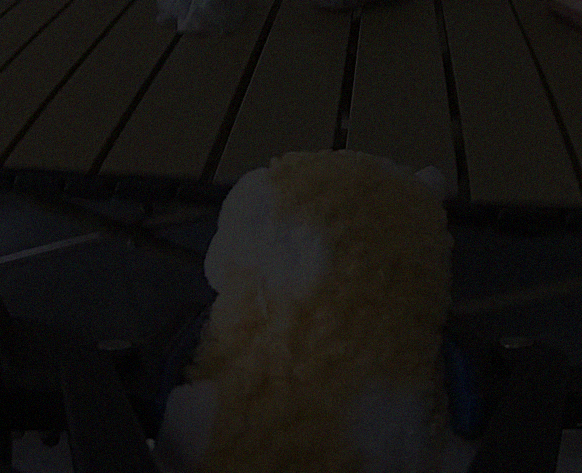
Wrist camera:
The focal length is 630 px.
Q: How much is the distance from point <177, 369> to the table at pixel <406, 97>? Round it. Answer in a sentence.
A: The estimated distance from the table at pixel <406, 97> to point <177, 369> is 27 centimeters.
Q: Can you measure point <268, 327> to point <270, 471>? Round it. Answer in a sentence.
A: A straight line from point <268, 327> to point <270, 471> would be 3 centimeters long.
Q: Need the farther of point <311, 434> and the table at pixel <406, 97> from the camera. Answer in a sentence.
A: Out of point <311, 434> and the table at pixel <406, 97>, the one further from the camera is the table at pixel <406, 97>.
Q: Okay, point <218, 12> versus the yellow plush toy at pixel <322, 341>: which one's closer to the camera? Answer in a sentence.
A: Of point <218, 12> and the yellow plush toy at pixel <322, 341>, the lower depth value goes to the yellow plush toy at pixel <322, 341>.
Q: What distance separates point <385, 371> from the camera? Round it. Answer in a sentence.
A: Point <385, 371> sits 11 centimeters from the camera.
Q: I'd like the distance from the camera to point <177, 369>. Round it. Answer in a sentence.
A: From the viewpoint of this photo, point <177, 369> is 11 centimeters away.
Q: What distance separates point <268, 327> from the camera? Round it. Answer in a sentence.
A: The depth of point <268, 327> is 11 centimeters.
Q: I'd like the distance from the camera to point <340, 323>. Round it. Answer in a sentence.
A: Point <340, 323> is at a depth of 11 centimeters.
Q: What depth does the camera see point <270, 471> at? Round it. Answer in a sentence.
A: In camera coordinates, point <270, 471> has a depth of 10 centimeters.
